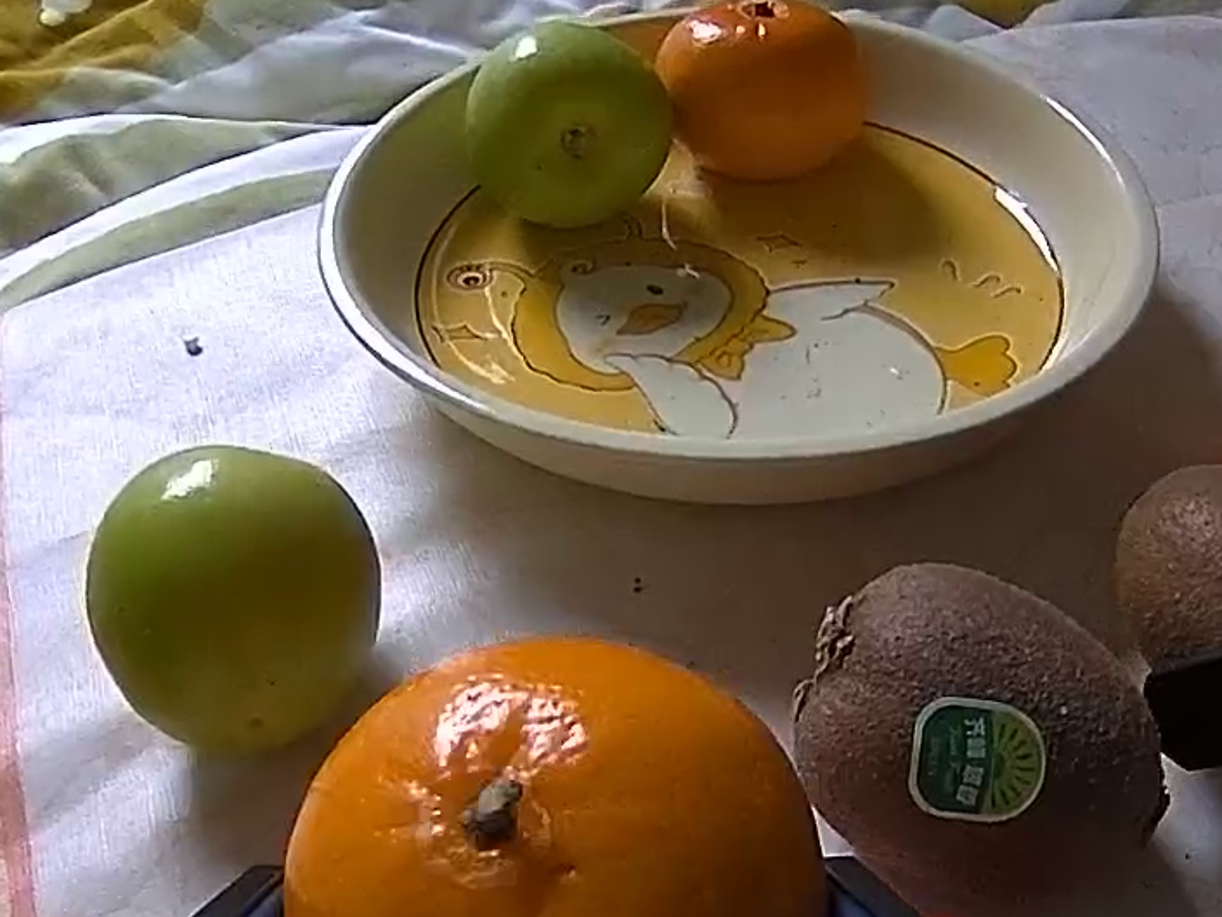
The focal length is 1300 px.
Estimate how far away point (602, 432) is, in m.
0.237
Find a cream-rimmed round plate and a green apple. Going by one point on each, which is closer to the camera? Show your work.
Cream-rimmed round plate: pixel (850, 328), depth ≈ 29.7 cm
Green apple: pixel (233, 578), depth ≈ 21.6 cm
Compare the depths: 21.6 < 29.7
Answer: green apple
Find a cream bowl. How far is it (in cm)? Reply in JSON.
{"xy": [1061, 179], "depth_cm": 30.8}
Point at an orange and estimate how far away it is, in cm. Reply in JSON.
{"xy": [552, 867], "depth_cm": 11.8}
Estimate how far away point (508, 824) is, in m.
0.120
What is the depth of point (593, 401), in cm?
28.8
